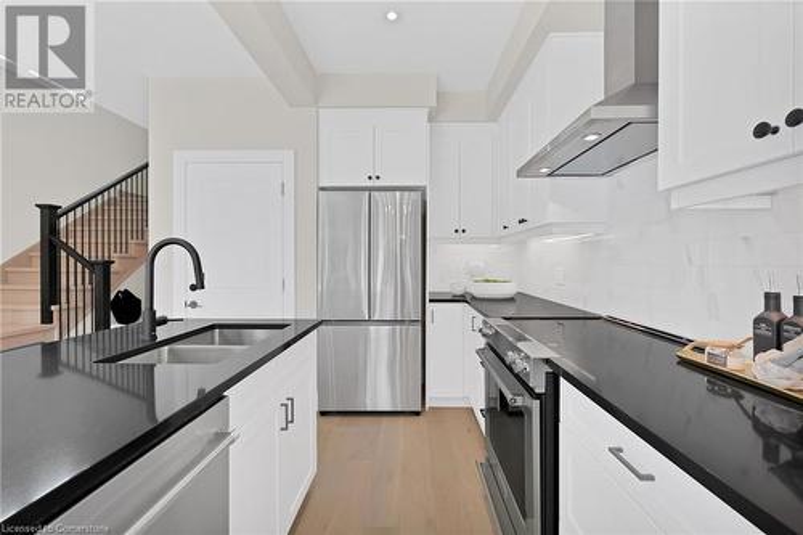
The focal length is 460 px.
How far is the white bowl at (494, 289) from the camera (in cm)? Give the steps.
Opposite edges: (466, 290), (517, 290)
Physical size ≈ 40.5 cm
Size in pixels = 517 − 466 = 51 px
Distance = focal length × physical size ÷ size in pixels = 460 × 40.5 ÷ 51 = 365.3 cm
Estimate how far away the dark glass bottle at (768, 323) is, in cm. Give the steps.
Opposite edges: (769, 291), (758, 354)
Physical size ≈ 17.1 cm
Size in pixels = √((769 − 758)² + (354 − 291)²) = 64 px
Distance = focal length × physical size ÷ size in pixels = 460 × 17.1 ÷ 64 = 122.9 cm
